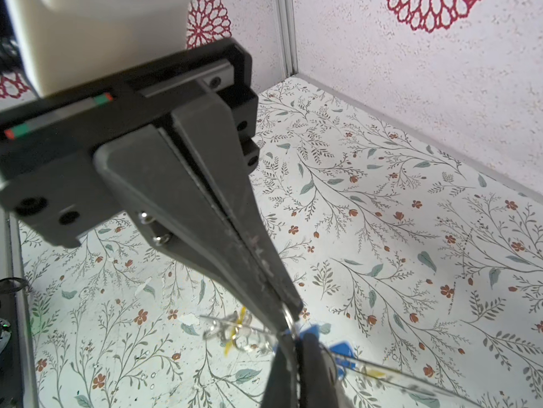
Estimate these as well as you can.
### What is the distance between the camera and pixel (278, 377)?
74 mm

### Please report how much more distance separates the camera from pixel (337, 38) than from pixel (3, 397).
254 mm

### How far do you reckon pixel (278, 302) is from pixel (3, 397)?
475 mm

